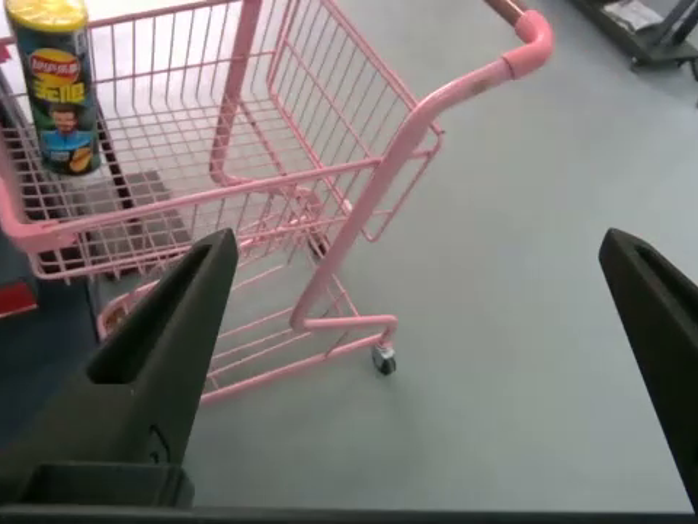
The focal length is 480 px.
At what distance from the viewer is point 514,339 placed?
1320mm

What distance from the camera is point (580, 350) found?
1.341m

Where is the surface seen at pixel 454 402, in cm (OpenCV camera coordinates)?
(26.5, 35.3, 119.1)

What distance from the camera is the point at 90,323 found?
1.027m

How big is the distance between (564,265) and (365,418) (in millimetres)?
836

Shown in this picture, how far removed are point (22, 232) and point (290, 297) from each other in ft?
2.683

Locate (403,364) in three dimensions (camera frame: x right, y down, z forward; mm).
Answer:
(141, 263, 1222)

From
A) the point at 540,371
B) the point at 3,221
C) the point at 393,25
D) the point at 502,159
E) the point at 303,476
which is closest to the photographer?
the point at 3,221

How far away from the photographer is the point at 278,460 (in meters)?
1.052

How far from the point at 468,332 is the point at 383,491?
0.474 metres

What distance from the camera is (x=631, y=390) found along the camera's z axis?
129.8 cm

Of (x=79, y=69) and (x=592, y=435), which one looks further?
(x=592, y=435)

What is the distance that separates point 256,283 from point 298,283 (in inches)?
4.21

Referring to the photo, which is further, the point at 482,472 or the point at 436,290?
the point at 436,290

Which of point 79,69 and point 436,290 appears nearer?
point 79,69

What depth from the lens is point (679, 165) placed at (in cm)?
194.3

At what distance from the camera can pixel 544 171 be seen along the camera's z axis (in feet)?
5.710

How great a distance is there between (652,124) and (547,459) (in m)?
1.669

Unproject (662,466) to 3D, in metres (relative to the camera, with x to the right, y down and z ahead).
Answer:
(0.812, 0.530, 1.194)

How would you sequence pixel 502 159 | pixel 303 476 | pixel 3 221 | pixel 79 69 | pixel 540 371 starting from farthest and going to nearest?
pixel 502 159, pixel 540 371, pixel 303 476, pixel 79 69, pixel 3 221

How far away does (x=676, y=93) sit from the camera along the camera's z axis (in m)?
2.241

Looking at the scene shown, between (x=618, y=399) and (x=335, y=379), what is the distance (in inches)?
30.96

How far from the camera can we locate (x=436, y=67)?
202.7cm
